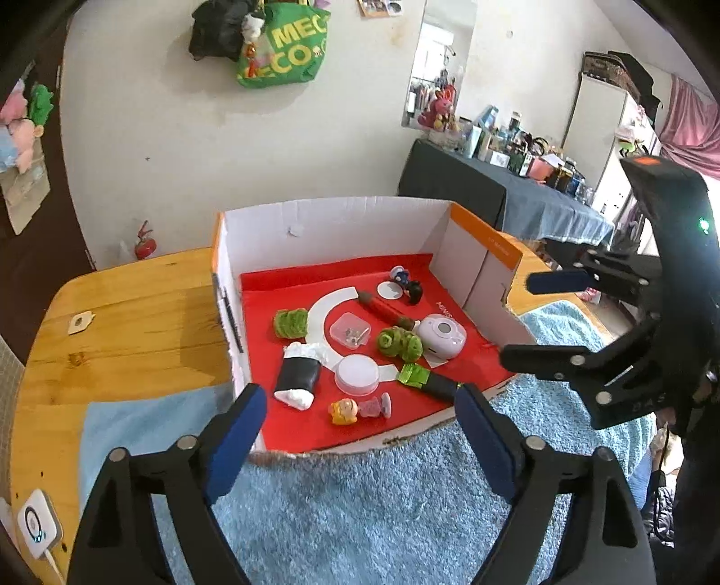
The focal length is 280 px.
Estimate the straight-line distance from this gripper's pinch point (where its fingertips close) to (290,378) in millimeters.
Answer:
104

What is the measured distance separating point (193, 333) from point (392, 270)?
0.248 m

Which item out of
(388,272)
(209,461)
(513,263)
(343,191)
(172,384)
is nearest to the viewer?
(209,461)

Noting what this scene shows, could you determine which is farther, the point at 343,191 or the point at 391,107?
the point at 343,191

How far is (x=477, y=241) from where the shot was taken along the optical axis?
29.2 centimetres

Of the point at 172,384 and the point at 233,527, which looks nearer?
the point at 233,527

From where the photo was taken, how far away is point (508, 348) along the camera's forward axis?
0.142m

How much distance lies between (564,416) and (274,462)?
300 mm

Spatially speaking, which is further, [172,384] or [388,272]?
[388,272]

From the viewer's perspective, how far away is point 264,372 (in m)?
0.237

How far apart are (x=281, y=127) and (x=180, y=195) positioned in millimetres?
563

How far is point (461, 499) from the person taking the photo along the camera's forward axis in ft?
0.575

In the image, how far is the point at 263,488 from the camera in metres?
0.167

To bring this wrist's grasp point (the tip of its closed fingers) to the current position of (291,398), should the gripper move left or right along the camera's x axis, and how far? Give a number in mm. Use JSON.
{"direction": "left", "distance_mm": 54}

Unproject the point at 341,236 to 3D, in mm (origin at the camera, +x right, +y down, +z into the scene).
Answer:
(-22, -86, 305)

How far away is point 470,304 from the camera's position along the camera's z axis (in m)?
0.325

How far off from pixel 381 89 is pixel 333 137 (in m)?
0.325

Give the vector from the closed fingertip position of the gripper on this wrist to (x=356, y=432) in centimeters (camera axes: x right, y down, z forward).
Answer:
(-0.3, 6.1, 7.5)

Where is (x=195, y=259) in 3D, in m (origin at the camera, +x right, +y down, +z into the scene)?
(-0.244, -0.078, 0.351)

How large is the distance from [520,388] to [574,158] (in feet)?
6.551

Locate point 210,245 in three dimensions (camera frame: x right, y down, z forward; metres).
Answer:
(-0.783, -0.349, 1.256)

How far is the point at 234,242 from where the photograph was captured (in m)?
0.256

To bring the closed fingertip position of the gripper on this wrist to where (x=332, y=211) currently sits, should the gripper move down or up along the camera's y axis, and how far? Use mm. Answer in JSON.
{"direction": "up", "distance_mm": 143}

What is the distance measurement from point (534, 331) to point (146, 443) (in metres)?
0.460

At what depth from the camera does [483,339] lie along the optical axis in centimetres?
29.6

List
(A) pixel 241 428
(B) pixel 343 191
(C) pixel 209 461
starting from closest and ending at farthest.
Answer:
(C) pixel 209 461 → (A) pixel 241 428 → (B) pixel 343 191

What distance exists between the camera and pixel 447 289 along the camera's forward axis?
356 mm
